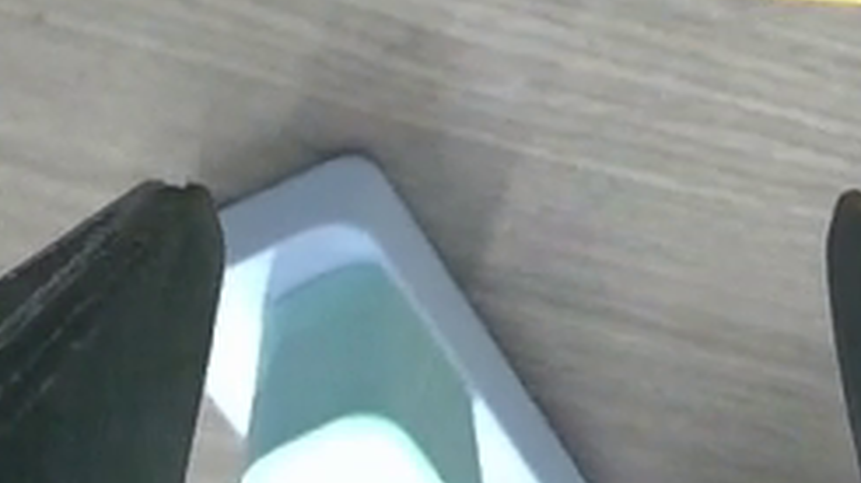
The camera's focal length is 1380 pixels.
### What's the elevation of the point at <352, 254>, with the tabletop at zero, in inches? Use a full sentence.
The point at <352, 254> is 0.8in above the tabletop.

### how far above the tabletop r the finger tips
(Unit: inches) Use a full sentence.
The tool tip's height over the tabletop is 3.9in.

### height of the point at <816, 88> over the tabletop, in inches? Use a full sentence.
The point at <816, 88> is 0.0in above the tabletop.

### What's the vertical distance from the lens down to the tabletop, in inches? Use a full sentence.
The camera is 8.8in above the tabletop.

